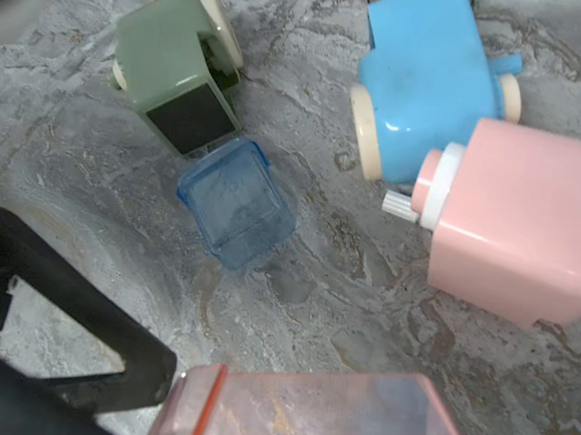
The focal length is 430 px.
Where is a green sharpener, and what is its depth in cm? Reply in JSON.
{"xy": [172, 65], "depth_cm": 24.0}
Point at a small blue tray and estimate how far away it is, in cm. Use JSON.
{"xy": [238, 204], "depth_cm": 24.1}
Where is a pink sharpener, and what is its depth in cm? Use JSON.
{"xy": [536, 229], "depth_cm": 15.0}
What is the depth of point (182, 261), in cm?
26.3
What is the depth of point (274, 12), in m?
0.312
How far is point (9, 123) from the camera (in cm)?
33.3
